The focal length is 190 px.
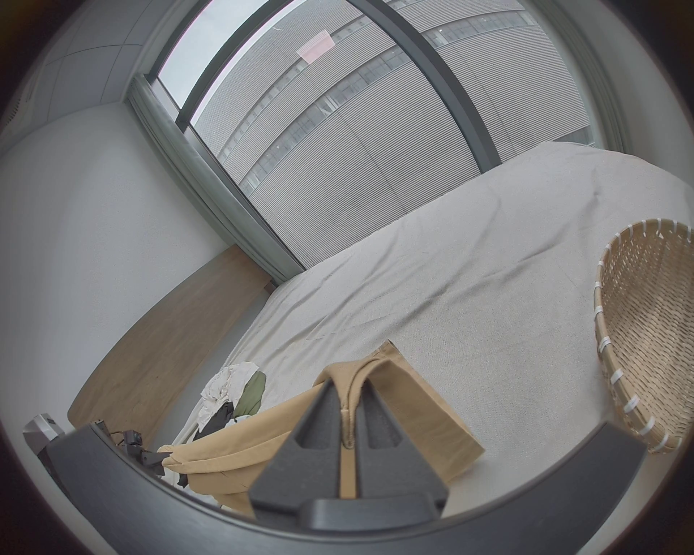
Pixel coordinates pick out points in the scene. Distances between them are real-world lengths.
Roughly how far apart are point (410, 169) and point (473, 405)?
1089mm

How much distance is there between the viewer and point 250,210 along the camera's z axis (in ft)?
3.972

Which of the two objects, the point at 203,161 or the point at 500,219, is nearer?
the point at 500,219

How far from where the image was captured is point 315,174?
1.052 m

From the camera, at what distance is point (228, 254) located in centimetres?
120.4

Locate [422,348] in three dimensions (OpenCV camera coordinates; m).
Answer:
(0.130, 0.118, 0.293)

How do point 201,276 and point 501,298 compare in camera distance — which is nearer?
point 501,298

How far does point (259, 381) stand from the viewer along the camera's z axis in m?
0.496

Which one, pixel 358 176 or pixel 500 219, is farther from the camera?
pixel 358 176

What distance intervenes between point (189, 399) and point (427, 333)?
110.6cm

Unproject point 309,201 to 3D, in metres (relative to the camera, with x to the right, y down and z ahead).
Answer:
(-0.234, -0.499, 1.156)

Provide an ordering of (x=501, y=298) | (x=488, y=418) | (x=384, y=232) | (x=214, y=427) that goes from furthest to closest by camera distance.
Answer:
(x=384, y=232) → (x=214, y=427) → (x=501, y=298) → (x=488, y=418)

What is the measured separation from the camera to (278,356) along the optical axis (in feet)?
1.893

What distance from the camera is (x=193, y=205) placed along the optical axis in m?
1.126

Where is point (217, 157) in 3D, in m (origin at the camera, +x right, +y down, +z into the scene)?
(-0.953, -0.903, 1.076)

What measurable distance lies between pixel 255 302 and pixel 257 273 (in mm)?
226

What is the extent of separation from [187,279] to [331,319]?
3.198 ft

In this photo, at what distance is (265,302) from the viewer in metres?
1.292

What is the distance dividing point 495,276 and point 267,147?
134.5 cm

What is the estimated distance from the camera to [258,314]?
122.3cm

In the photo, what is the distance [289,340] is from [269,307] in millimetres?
577

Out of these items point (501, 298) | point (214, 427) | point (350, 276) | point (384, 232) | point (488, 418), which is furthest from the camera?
point (384, 232)

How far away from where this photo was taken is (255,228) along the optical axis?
1.180 metres
